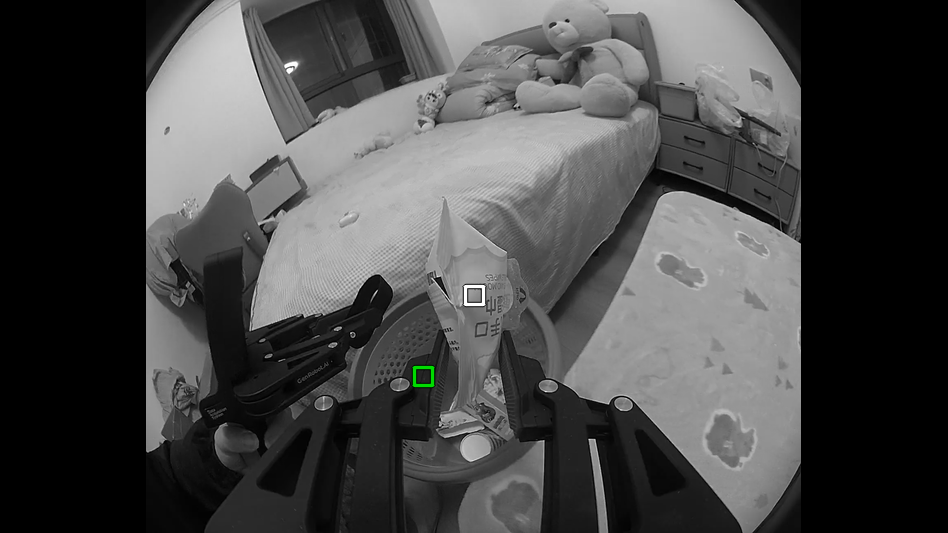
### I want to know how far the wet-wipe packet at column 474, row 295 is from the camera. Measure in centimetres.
11 centimeters

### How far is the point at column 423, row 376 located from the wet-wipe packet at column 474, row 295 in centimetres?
4 centimeters

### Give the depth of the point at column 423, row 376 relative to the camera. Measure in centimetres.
9 centimeters

